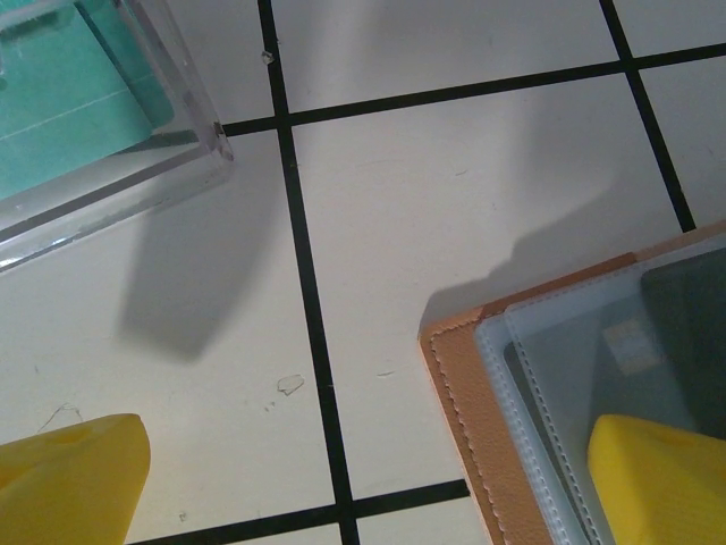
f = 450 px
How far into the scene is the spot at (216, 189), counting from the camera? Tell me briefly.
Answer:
Roughly 11.9 centimetres.
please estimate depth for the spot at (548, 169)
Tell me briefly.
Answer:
Its depth is about 12.0 centimetres.
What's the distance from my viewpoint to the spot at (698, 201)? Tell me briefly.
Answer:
The depth is 11.7 centimetres.
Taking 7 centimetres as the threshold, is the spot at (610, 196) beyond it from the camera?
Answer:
yep
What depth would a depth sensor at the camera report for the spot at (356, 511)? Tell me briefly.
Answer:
Roughly 10.1 centimetres.
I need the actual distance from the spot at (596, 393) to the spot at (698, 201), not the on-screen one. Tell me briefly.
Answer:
About 6.1 centimetres apart.
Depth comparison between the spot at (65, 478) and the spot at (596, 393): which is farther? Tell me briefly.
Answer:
Probably the spot at (596, 393).
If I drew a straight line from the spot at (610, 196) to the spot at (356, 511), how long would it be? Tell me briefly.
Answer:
Around 10.1 centimetres.
